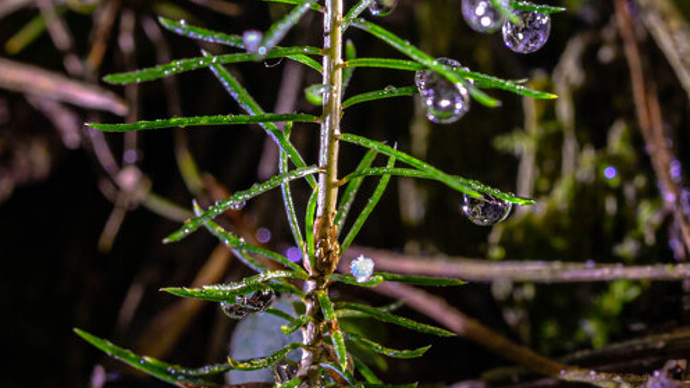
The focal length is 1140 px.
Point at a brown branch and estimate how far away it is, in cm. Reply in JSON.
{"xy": [498, 341], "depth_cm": 5.8}
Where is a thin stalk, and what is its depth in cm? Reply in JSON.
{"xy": [327, 120], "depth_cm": 4.6}
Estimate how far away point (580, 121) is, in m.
0.069
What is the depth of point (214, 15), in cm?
7.7
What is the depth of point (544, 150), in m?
0.068
